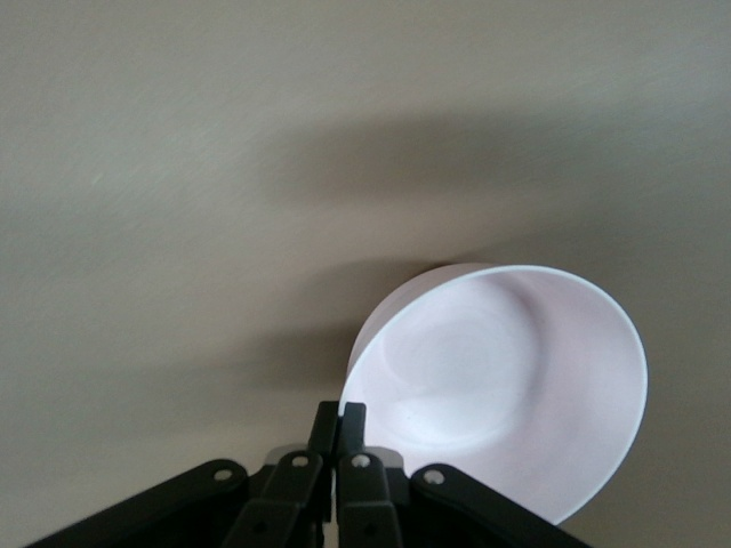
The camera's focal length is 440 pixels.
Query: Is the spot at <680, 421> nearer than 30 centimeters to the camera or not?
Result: Yes.
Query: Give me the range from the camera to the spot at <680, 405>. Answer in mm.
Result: 223 millimeters or so.
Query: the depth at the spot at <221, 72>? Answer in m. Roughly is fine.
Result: 0.17 meters, roughly.
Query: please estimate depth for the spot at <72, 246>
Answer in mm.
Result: Close to 189 millimeters.
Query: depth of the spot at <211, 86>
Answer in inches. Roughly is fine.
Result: Its depth is about 7 inches.
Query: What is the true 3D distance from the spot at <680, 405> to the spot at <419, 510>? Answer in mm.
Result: I'd say 186 millimeters.
